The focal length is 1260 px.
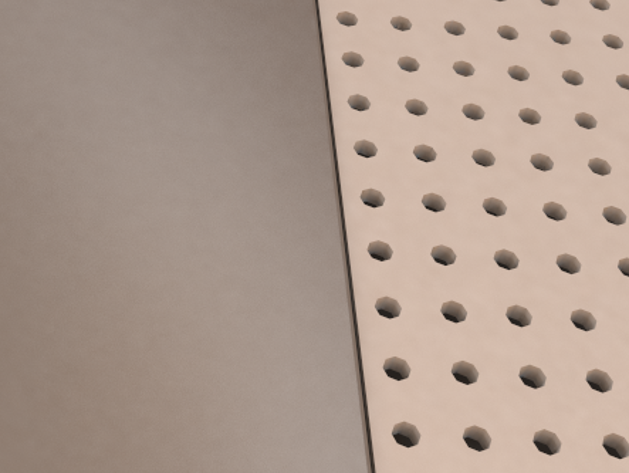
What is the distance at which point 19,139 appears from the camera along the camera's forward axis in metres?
0.26

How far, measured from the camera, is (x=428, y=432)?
23 cm

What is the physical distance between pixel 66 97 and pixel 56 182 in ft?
0.08

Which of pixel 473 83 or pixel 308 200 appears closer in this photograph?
pixel 308 200

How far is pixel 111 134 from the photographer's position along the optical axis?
262mm

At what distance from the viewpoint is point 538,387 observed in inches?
9.9

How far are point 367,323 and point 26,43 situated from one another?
0.10m

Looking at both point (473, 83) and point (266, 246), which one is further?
point (473, 83)

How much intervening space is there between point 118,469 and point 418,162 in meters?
0.10

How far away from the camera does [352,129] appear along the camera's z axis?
0.28m

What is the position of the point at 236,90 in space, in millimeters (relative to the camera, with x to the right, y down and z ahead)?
(-17, -32, 278)

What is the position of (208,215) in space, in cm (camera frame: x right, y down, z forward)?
(-2, 0, 25)

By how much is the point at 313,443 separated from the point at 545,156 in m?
0.10

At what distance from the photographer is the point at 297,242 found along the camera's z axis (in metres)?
0.25

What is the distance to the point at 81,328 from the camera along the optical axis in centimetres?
23

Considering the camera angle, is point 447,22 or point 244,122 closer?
point 244,122

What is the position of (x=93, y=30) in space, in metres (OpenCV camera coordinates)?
(-0.05, -0.05, 0.28)

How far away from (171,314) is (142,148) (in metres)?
0.04

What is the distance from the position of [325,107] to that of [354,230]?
0.03 meters

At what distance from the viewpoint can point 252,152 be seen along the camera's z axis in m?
0.27

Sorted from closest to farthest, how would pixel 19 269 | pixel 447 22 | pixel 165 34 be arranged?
pixel 19 269
pixel 165 34
pixel 447 22

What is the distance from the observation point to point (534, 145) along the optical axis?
29 centimetres

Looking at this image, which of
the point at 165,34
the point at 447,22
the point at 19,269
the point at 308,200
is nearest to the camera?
the point at 19,269
